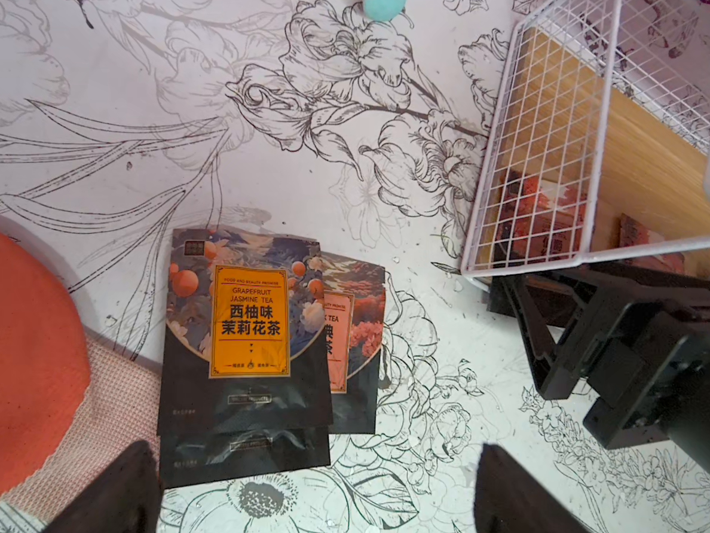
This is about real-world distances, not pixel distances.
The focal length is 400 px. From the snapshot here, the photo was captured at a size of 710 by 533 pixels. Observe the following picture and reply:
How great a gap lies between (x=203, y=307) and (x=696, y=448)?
0.209 meters

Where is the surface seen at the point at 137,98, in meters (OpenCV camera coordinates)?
(-0.113, -0.081, 0.193)

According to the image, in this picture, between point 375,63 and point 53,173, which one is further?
point 375,63

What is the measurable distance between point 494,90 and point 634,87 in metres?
0.158

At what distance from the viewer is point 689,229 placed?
35.5 cm

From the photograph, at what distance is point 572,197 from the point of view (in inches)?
11.57

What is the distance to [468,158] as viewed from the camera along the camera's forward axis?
282mm

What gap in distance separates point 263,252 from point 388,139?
0.356ft

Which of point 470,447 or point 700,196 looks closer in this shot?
point 470,447

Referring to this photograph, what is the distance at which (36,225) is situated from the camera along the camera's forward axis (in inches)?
6.69

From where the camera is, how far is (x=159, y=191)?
0.194 m

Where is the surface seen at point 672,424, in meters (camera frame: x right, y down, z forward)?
(0.128, 0.059, 0.181)

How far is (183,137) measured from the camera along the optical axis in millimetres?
201

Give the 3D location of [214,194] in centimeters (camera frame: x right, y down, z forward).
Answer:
(-7.5, -3.6, 20.6)

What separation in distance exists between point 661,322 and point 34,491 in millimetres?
262

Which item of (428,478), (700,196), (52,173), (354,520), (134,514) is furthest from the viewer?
(700,196)

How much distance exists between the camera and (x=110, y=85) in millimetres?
188

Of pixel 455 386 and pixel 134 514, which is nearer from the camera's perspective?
pixel 134 514

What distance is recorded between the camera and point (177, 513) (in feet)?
0.612

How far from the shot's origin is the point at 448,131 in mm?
277

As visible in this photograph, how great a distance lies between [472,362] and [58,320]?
0.743ft

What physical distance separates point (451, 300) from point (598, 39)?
0.261 m

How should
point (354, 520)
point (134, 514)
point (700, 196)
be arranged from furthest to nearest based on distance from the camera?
point (700, 196) > point (354, 520) > point (134, 514)
